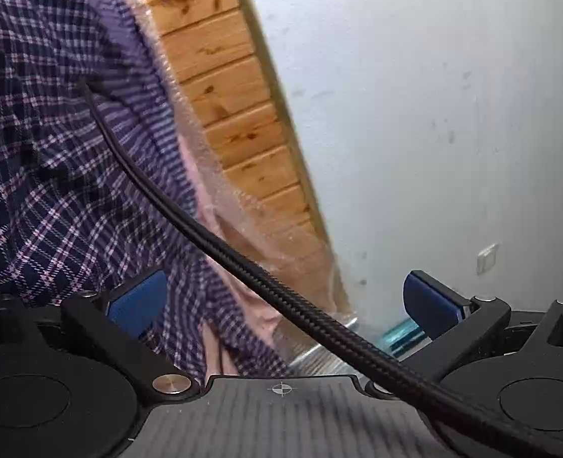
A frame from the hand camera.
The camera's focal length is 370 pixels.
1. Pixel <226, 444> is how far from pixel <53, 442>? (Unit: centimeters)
2.7 cm
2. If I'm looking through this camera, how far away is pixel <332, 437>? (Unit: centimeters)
5.1 cm
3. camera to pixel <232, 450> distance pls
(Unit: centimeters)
4.9 cm
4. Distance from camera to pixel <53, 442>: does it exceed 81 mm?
no
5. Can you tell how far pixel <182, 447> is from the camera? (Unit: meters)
0.048 m
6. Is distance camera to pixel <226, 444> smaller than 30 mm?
no
